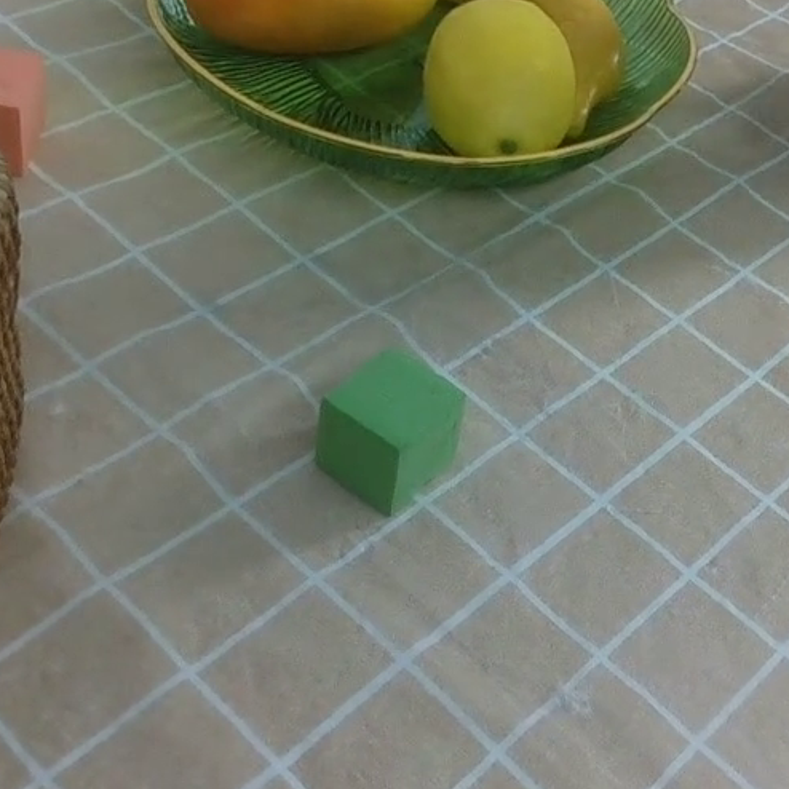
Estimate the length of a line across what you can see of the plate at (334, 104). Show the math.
True size ≈ 23.7 cm
Opposite edges: (147, 2), (695, 52)
Size in the image = √((695 - 147)² + (52 - 2)²) = 550 px
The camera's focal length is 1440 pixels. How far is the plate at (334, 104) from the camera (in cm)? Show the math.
Depth = focal length × true size / size in the image = 1440 × 23.7 / 550 = 62.1 cm
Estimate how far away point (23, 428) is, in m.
0.46
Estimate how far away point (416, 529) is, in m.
0.46
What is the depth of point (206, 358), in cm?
49.3
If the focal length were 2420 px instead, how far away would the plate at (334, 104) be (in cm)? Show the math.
Depth = focal length × true size / size in the image = 2420 × 23.7 / 550 = 104.3 cm
